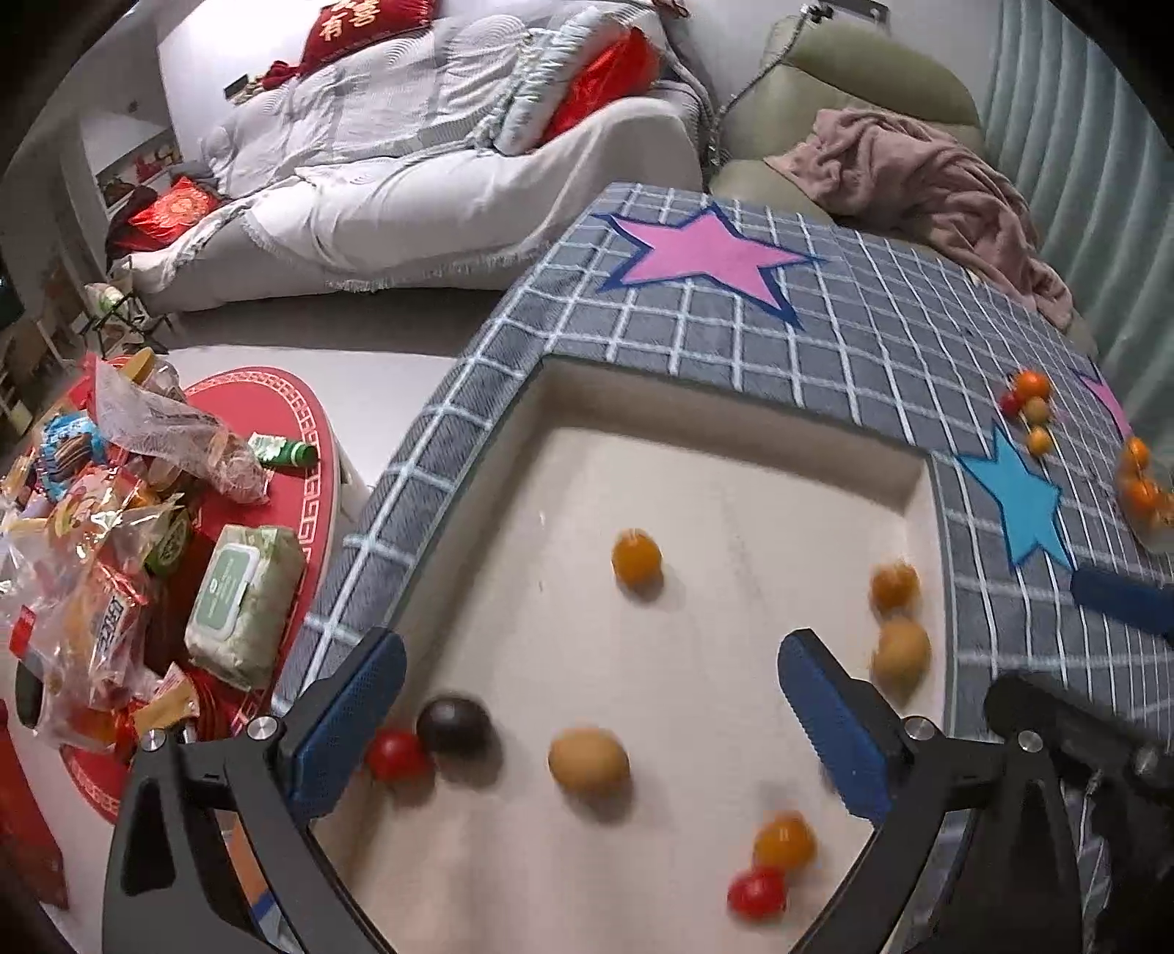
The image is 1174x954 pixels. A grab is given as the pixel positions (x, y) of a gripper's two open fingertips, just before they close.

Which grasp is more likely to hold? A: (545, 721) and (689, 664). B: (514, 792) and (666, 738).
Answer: B

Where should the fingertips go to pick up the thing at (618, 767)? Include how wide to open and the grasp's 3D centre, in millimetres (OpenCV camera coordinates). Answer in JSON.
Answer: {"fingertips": [[576, 821], [600, 704]], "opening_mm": 45, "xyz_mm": [-1, 91, 139]}

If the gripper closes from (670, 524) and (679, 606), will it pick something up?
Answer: No

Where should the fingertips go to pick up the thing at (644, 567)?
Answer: [[633, 525], [641, 608]]

